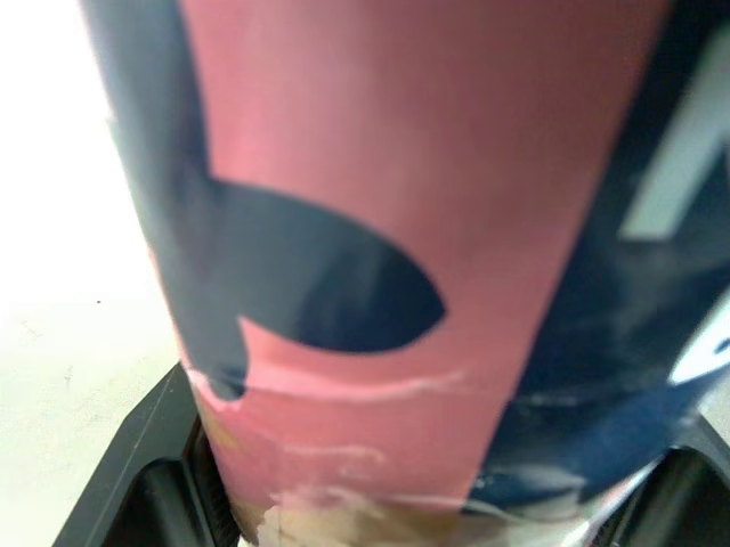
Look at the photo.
Which lies at a shorter distance from the camera: the spot at pixel [193, 442] or the spot at pixel [478, 138]?
That's the spot at pixel [478, 138].

Is the spot at pixel [57, 393] located more distant from the camera compared to the spot at pixel [277, 108]?
yes

Which has the larger depth value, the spot at pixel [502, 105] or the spot at pixel [187, 452]?
The spot at pixel [187, 452] is deeper.

